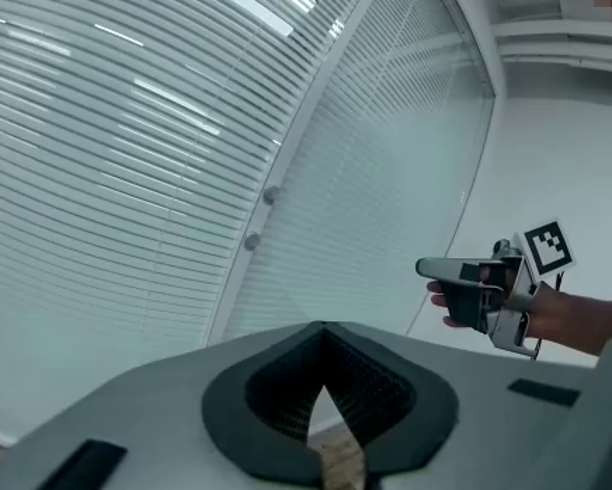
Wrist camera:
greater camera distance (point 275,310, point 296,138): Point 275,310.
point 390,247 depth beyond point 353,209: 0.162m.
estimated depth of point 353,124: 0.478m.
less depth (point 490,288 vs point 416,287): Point 490,288.
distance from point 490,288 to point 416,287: 0.860m.
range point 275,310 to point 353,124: 0.531m.
